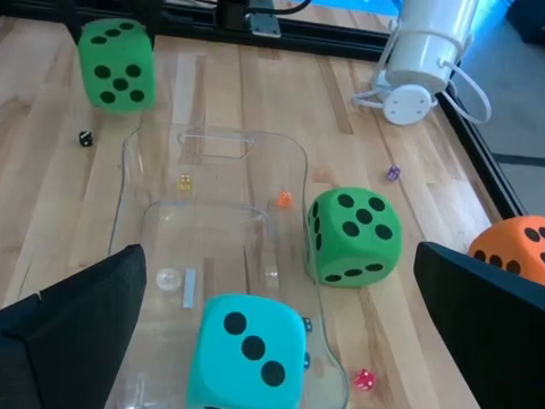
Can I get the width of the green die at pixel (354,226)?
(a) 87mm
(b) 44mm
a
